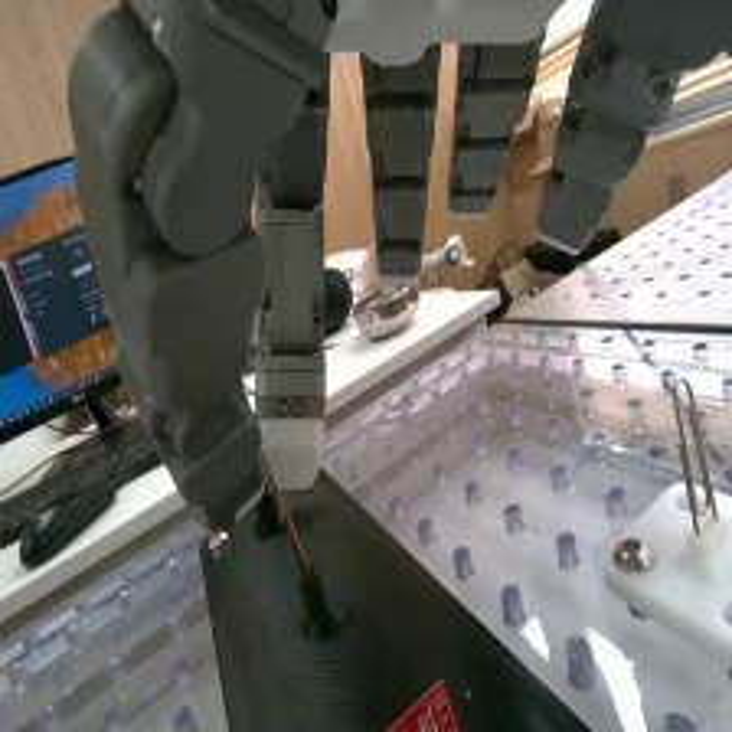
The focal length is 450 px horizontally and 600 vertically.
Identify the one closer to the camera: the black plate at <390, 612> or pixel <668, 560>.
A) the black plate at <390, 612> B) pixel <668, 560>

B

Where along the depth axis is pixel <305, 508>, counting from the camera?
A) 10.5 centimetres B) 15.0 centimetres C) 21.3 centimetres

C

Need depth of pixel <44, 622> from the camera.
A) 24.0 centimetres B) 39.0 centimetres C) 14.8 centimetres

A

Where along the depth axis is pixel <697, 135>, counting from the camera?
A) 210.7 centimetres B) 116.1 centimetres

A

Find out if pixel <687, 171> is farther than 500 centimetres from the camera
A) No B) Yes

A

